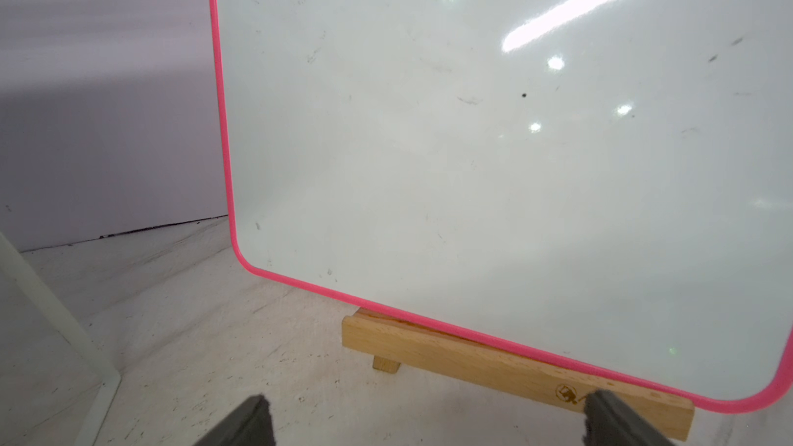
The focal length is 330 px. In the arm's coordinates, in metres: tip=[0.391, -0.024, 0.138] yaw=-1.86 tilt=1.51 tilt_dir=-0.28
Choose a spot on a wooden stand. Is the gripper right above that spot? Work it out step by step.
Wooden stand: pixel (469, 358)
Going straight down, the gripper lands: below the image
Gap right in the image ≈ 0.020 m
Gap up in the image ≈ 0.071 m
Image right, in the arm's axes = (cos(yaw), sin(yaw)) = (cos(-1.86), sin(-1.86)) = (-0.285, -0.958)
Image up, in the arm's axes = (-sin(yaw), cos(yaw)) = (0.958, -0.285)
Move = gap right * image right + gap up * image up = 0.020 * (-0.285, -0.958) + 0.071 * (0.958, -0.285) = (0.062, -0.039) m
Target = tip + move = (0.391, -0.024) + (0.062, -0.039) = (0.453, -0.063) m
Distance to move = sqrt(0.062^2 + (-0.039)^2) = 0.073 m
Lined up (within 0.02 m)? 0.073 >= 0.02, so no
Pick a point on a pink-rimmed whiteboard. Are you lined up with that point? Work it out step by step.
Pink-rimmed whiteboard: pixel (520, 140)
Going straight down, the gripper lands: below the image
Gap right in the image ≈ 0.049 m
Gap up in the image ≈ 0.109 m
Image right, in the arm's axes = (cos(yaw), sin(yaw)) = (cos(-1.86), sin(-1.86)) = (-0.285, -0.958)
Image up, in the arm's axes = (-sin(yaw), cos(yaw)) = (0.958, -0.285)
Move = gap right * image right + gap up * image up = 0.049 * (-0.285, -0.958) + 0.109 * (0.958, -0.285) = (0.090, -0.078) m
Target = tip + move = (0.391, -0.024) + (0.090, -0.078) = (0.481, -0.102) m
Distance to move = sqrt(0.090^2 + (-0.078)^2) = 0.119 m
Lined up (within 0.02 m)? 0.119 >= 0.02, so no
